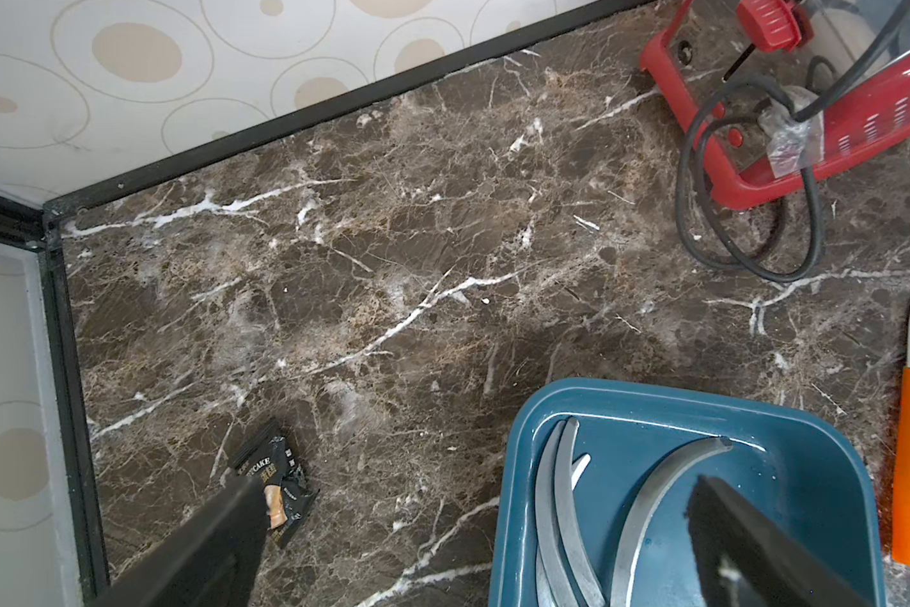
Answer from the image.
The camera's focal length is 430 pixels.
Tell me whether the dark teal tray at column 793, row 465 is left or right of the small black snack packet in the image.
A. left
B. right
-> B. right
Say the robot moves its gripper 9.8 centimetres forward in the direction it's pointing. Would the fingertips end up short of where they'd be level with the small black snack packet?
A. No
B. Yes
-> B. Yes
Would going 7 centimetres forward take the gripper's fingertips beyond the dark teal tray at column 793, row 465?
A. No
B. Yes
-> A. No
